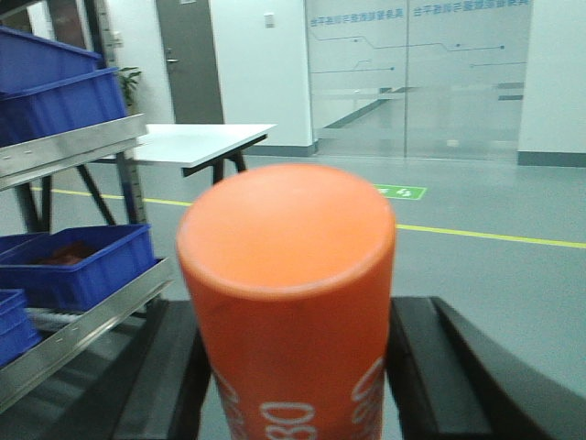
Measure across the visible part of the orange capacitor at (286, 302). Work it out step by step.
Actual size: about 3.6 cm
Opposite edges: (192, 302), (389, 302)
Size in the image = 389 - 192 = 197 px
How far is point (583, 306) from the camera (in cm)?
196.5
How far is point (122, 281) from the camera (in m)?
1.48
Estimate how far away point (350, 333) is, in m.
0.08
